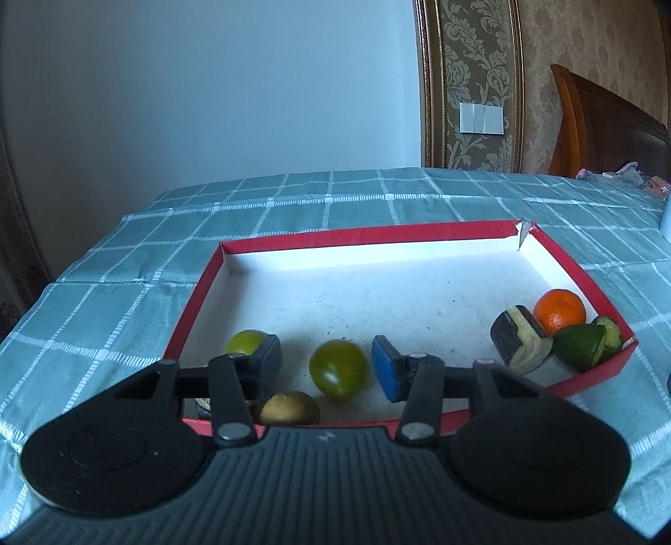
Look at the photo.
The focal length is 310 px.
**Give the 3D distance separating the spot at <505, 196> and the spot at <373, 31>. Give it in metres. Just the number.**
0.565

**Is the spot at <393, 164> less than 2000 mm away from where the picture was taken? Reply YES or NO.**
YES

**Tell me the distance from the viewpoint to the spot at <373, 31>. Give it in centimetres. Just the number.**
64.7

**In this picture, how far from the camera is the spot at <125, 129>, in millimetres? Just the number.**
636

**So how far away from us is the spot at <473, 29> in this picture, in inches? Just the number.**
24.5

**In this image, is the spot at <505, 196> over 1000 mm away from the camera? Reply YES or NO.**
NO

